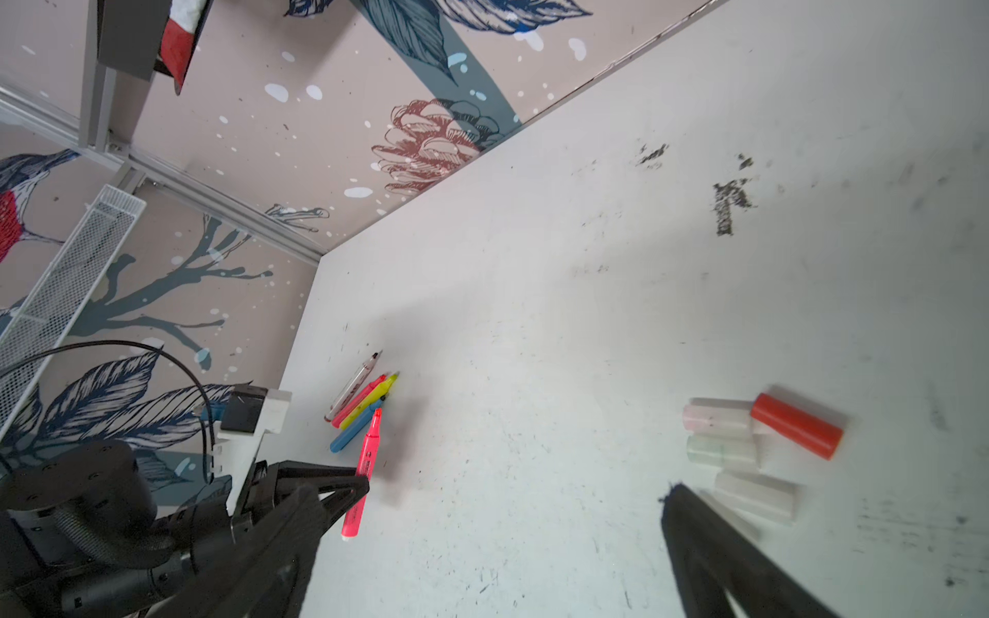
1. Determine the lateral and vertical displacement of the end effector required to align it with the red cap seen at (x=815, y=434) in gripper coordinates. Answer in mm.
right 173; down 54
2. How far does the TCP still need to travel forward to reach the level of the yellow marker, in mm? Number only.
308
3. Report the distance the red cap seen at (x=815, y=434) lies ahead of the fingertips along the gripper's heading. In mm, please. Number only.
72
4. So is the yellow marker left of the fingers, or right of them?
left
